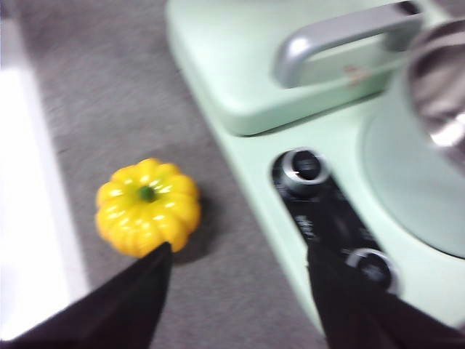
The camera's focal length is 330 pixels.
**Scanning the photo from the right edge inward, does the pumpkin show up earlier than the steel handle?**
no

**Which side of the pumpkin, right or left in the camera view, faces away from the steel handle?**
left

